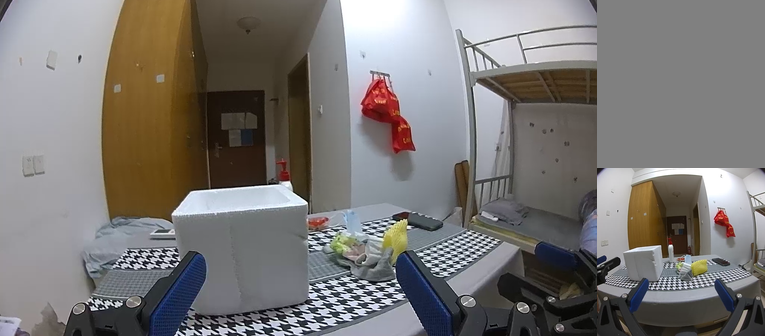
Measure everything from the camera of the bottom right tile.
- Estimate the distance from the camera to the black phone at pixel [720, 262].
- I'd say 54.3 cm.
- Tell me the distance from the camera to the white pump bottle at pixel [671, 253].
- That's 62.3 cm.
- how far the grey sock at pixel [686, 275] from the black phone at pixel [720, 262]
- About 33.7 cm.
- How far is the table at pixel [681, 299] from me, looking through this camera?
- The camera is 23.5 cm from the table at pixel [681, 299].
- Between the blue mask at pixel [688, 259] and the spot at [734, 224], which is at greater depth?
- The spot at [734, 224] is further away.
- Verify: the grey sock at pixel [686, 275] has smaller depth from the camera than the spot at [691, 246]. (Y/N)
- Y
- Find the real distance, not the image one, between the table at pixel [681, 299] and the white pump bottle at pixel [671, 253].
- Just about 42.4 cm.
- I want to know how far the blue mask at pixel [688, 259] is from the spot at [720, 260].
- About 28.7 cm apart.
